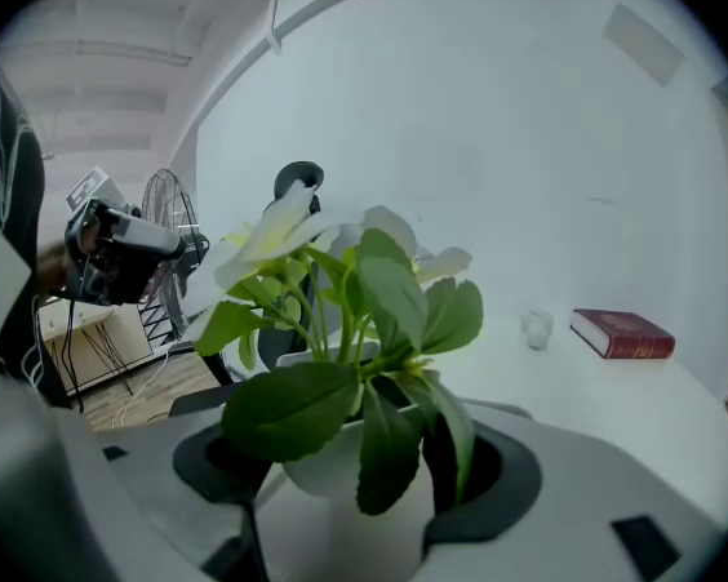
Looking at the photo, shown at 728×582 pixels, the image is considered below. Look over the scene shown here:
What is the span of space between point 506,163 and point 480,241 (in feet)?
0.669

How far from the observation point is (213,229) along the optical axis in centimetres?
104.2

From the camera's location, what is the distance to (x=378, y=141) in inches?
19.23

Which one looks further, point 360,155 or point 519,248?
point 360,155

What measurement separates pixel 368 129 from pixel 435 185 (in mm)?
272

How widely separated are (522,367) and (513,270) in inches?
9.85

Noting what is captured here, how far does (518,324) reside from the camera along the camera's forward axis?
38.9 cm

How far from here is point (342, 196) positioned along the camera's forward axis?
58.6 centimetres

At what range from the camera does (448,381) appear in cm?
26.1

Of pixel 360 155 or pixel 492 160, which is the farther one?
pixel 360 155

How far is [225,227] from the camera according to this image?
96.2 centimetres

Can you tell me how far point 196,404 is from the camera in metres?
0.490

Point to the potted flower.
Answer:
(328, 350)

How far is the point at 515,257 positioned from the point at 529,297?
10.4 centimetres

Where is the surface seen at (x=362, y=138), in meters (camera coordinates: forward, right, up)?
(0.507, -0.002, 0.461)

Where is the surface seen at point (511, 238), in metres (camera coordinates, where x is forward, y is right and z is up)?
(0.396, 0.350, 0.126)

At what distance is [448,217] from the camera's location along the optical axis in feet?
1.512

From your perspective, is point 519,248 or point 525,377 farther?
point 519,248
